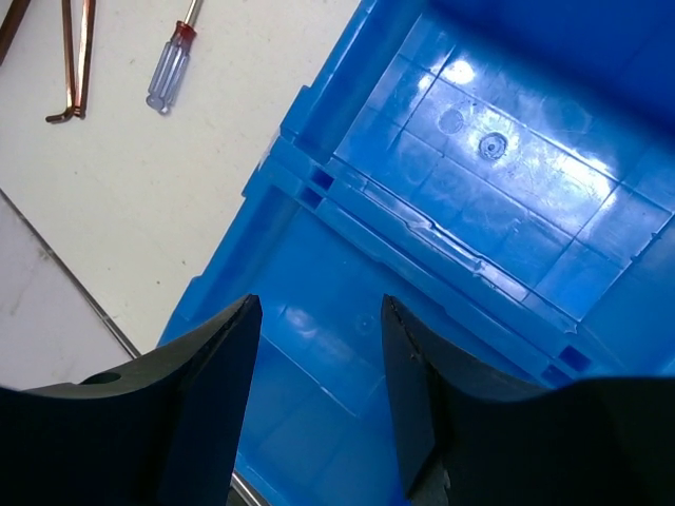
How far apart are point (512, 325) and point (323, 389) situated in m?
0.18

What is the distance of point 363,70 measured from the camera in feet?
0.90

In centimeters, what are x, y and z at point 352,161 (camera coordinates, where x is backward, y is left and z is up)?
(-30.4, -1.1, 7.2)

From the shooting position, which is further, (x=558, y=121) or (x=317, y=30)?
(x=317, y=30)

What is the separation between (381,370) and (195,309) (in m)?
0.14

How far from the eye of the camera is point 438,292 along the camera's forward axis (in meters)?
0.18

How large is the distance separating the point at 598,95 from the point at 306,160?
7.40 inches

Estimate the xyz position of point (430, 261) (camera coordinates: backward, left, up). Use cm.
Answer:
(-18.4, -4.1, -0.1)

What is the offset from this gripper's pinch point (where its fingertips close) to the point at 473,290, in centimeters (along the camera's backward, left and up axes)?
(-2.9, -6.5, 0.3)

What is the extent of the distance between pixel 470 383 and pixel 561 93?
9.90 inches

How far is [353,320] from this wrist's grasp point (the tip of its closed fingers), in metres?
0.17

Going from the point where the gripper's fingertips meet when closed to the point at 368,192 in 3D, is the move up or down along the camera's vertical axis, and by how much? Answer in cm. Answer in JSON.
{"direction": "up", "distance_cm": 6.5}

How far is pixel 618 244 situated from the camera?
25.1 cm

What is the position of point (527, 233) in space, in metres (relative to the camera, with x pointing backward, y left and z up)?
(-0.268, -0.124, 0.017)

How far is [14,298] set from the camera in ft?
1.44

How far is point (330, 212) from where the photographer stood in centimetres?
19.8

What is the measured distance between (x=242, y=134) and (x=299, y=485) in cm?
25.8

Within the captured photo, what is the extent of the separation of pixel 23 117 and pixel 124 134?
0.14 meters

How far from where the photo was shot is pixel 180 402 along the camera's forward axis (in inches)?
2.94

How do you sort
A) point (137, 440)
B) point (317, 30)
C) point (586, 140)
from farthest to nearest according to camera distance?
point (317, 30)
point (586, 140)
point (137, 440)

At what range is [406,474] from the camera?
0.10 m

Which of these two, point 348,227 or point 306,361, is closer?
point 348,227

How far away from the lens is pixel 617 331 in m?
0.25

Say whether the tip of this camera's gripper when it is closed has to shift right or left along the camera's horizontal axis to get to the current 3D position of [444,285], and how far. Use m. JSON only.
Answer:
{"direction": "right", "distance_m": 0.053}

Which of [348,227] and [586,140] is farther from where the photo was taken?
[586,140]

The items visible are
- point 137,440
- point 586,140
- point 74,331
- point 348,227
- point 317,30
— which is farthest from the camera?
point 74,331

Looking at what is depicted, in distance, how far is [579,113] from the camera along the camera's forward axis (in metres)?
0.25
